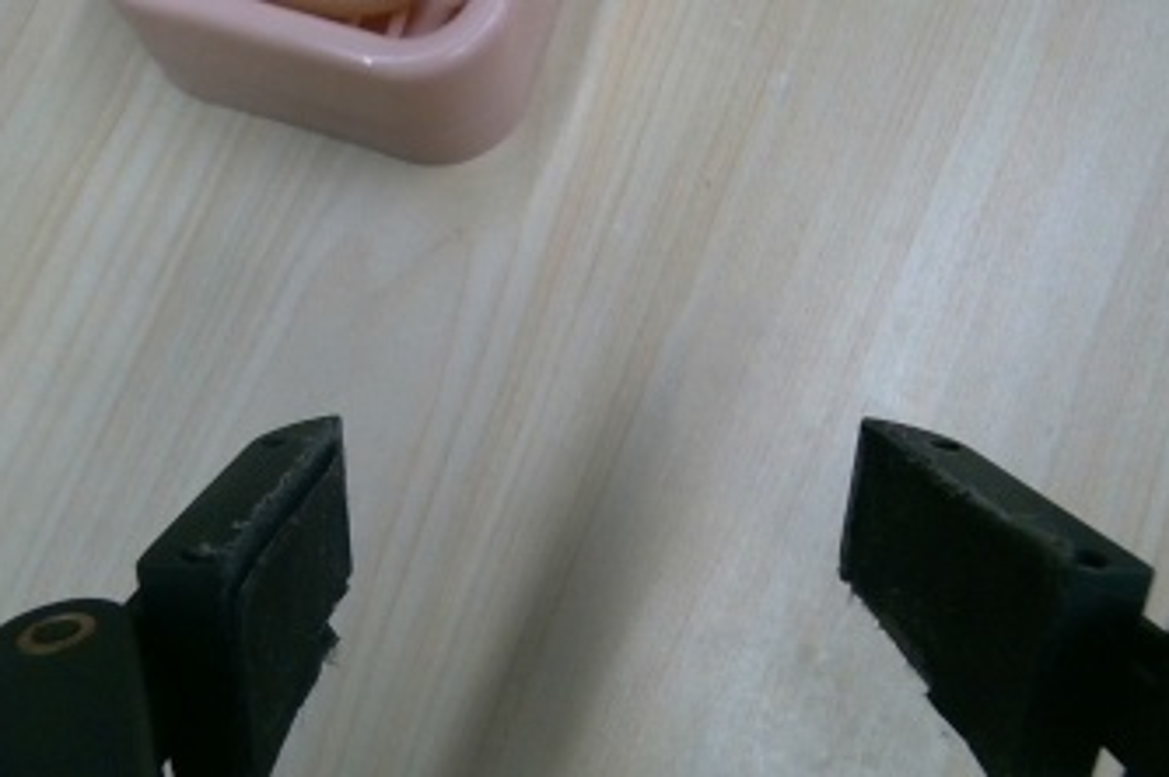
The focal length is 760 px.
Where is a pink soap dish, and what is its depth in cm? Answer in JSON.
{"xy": [404, 82], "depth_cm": 13.2}
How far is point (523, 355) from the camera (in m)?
0.158
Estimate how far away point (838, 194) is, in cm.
16.0
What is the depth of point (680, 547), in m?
0.154
